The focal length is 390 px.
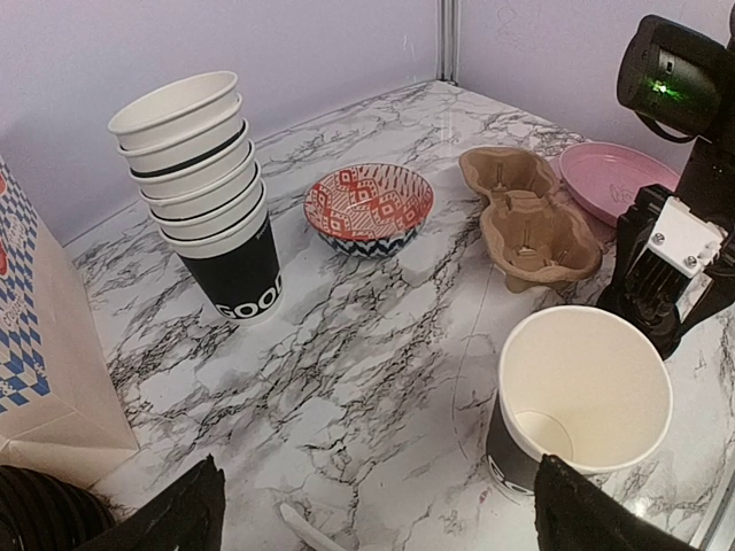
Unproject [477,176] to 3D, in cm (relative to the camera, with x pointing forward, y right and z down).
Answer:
(38.8, 10.7, -11.2)

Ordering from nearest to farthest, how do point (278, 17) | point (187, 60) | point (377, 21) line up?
point (187, 60)
point (278, 17)
point (377, 21)

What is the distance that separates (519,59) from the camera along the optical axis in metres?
0.620

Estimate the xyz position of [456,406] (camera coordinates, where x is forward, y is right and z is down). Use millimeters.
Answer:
(264, 58, 88)

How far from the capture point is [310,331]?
319 millimetres

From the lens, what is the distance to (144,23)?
1.234 ft

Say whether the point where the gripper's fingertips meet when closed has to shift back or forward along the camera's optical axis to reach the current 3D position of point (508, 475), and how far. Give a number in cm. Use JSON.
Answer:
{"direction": "forward", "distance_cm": 11.1}

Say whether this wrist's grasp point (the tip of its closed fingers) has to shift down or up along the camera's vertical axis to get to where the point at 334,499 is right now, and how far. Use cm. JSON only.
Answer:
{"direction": "down", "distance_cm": 8.8}

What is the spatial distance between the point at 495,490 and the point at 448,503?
32 mm

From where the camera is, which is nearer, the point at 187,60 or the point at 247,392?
the point at 247,392

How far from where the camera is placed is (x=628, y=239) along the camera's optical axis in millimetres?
263

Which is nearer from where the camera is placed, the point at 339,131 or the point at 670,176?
the point at 670,176

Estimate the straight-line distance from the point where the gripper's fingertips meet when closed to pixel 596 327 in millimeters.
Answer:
147

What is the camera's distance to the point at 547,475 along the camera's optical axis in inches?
3.33

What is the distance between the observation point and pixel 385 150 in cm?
51.6

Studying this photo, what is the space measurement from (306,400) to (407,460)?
87mm

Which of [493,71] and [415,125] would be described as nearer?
[415,125]

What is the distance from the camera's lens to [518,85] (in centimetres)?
65.6

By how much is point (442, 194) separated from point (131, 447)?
40.1cm

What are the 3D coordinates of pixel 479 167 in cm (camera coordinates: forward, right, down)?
(41.9, 11.9, -13.3)

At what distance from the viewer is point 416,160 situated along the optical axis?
19.42 inches

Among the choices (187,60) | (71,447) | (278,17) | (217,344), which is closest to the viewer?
(71,447)

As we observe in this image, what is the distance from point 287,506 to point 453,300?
0.211m

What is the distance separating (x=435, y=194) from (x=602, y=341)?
0.962ft

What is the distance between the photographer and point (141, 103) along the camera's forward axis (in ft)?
0.718

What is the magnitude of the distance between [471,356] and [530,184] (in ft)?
0.745

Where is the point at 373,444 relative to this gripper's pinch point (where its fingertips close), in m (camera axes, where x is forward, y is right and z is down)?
(0.157, -0.002, 0.057)
